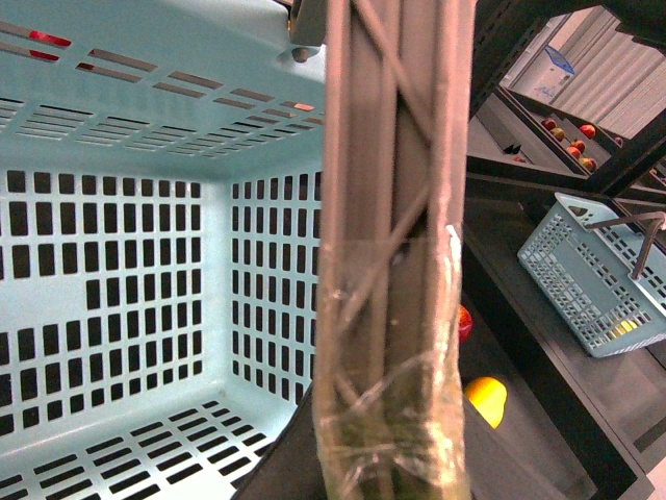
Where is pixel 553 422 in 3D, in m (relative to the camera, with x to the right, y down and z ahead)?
(0.405, 0.308, 0.757)

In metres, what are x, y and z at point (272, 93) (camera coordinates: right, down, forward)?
(-0.028, -0.074, 0.190)

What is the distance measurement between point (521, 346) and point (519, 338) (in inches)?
0.64

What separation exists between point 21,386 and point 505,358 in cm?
77.7

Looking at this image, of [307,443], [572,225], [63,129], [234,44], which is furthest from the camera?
[572,225]

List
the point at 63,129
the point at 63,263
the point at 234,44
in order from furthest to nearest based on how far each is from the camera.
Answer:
the point at 63,263
the point at 63,129
the point at 234,44

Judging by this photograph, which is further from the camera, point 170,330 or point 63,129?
point 170,330

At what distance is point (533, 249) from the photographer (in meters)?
1.14

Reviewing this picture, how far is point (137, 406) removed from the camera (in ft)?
1.08

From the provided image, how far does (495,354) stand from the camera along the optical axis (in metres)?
0.81

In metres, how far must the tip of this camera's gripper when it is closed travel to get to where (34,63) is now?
0.16

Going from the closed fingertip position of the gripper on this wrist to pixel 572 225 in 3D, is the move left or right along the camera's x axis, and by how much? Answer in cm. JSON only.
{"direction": "right", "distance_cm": 59.4}

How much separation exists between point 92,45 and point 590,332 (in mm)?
1143

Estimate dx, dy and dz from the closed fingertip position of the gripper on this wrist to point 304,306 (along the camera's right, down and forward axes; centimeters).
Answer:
(-3.2, 2.1, 21.8)

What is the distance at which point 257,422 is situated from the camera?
1.055 feet

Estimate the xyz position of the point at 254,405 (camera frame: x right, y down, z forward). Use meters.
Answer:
(-0.064, 0.123, 0.338)

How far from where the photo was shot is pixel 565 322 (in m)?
1.05

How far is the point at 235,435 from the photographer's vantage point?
310mm

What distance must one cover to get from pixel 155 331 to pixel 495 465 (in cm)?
32.6

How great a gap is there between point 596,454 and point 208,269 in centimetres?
73.0

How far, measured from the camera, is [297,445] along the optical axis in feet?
0.22

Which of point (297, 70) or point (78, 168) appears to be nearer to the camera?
point (297, 70)

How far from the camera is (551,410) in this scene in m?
0.76

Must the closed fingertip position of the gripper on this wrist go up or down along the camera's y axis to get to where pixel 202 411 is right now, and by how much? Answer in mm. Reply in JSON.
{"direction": "down", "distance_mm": 109}

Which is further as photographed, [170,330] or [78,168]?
[170,330]

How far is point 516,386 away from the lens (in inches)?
30.59

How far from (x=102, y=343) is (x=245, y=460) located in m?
0.14
